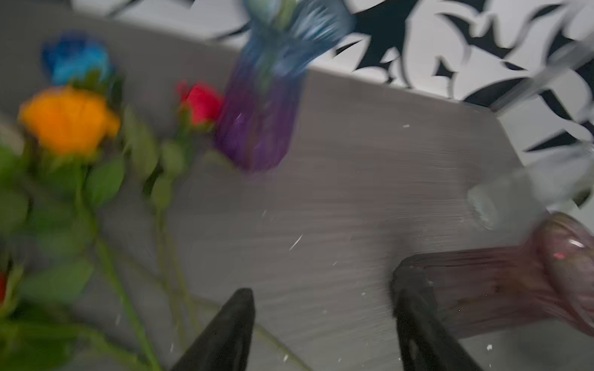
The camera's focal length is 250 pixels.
Compare the spot at (x=58, y=205) with the spot at (x=593, y=9): which one is closer to the camera?

The spot at (x=58, y=205).

how about the spot at (x=67, y=165), is it farther than 0.7 m from the camera

No.

camera to the spot at (x=485, y=78) distance pls
[metres]

Roughly 0.642 m.

Please estimate how far the spot at (x=593, y=9) lies from the spot at (x=485, y=78). [metres]

Roughly 0.243 m.

Looking at this photo, is the spot at (x=339, y=302) or the spot at (x=393, y=35) farther from where the picture was taken?

The spot at (x=393, y=35).

Estimate the distance between the camera and the spot at (x=574, y=157). [metres]

Roughly 0.351 m.

